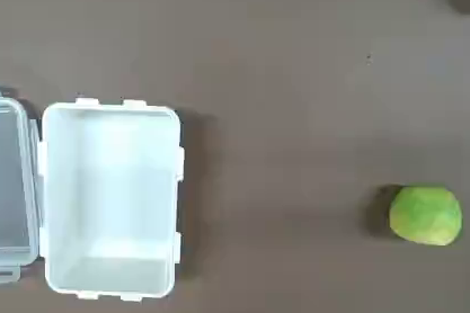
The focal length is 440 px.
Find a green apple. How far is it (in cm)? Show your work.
Pixel: (424, 215)
Edges: (425, 187), (425, 243)
Span in pixels = 243 - 187 = 56 px
True span ≈ 7.0 cm
Distance = focal length · true span / span in pixels = 440 · 7.0 / 56 = 55.0 cm
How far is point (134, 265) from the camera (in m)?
0.587
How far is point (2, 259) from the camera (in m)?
0.590
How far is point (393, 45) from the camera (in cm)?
55.1
